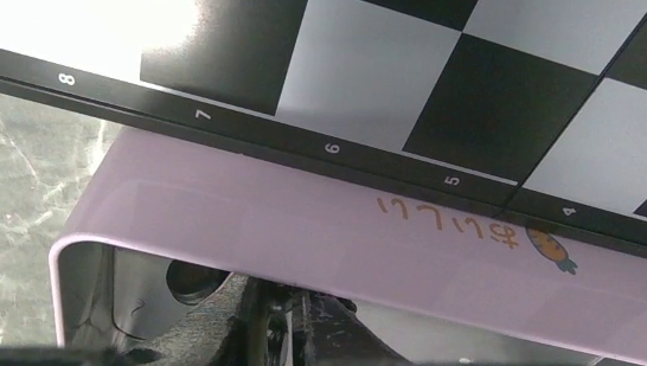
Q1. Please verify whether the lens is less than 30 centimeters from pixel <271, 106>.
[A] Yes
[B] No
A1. A

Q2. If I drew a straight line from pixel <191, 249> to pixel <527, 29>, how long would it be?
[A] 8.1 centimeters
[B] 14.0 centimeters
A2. A

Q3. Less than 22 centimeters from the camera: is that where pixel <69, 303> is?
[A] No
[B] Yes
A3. B

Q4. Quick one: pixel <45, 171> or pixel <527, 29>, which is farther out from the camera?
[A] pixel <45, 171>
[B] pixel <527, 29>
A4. A

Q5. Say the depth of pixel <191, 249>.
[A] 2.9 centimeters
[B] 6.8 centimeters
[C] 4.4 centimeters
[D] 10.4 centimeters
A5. D

